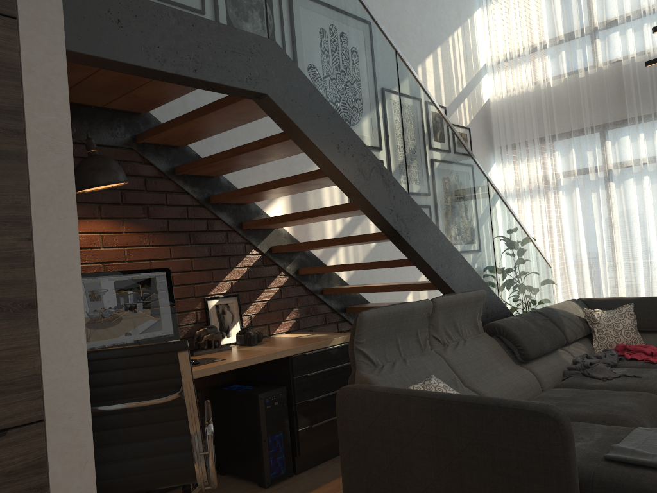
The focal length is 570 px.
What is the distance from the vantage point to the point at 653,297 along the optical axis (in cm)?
439

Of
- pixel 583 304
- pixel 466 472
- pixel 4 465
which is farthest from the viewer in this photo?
pixel 583 304

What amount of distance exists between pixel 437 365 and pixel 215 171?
1.77 metres

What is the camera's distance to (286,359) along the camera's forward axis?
3.38m

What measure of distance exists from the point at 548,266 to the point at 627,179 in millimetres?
1834

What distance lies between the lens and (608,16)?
604cm

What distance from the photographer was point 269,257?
4.08 metres

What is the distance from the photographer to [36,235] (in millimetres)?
1627

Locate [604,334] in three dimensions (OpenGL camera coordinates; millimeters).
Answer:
(2032, -651, -4196)

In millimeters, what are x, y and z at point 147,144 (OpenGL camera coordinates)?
(-1088, 613, -3428)

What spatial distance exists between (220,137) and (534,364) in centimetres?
252

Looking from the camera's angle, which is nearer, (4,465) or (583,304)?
(4,465)

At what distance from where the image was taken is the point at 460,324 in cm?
342

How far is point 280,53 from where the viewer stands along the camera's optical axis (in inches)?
104

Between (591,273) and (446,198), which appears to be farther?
(591,273)

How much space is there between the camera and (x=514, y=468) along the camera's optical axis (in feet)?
6.75

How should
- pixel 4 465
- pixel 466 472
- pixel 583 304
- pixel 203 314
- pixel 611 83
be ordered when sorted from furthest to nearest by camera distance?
1. pixel 611 83
2. pixel 583 304
3. pixel 203 314
4. pixel 466 472
5. pixel 4 465

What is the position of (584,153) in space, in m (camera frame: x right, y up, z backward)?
(2.79, 1.01, -6.21)

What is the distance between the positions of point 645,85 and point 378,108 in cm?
386

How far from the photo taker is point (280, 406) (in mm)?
3287

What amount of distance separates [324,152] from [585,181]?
441cm

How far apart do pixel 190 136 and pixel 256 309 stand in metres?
1.29

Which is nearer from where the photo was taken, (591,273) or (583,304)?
(583,304)
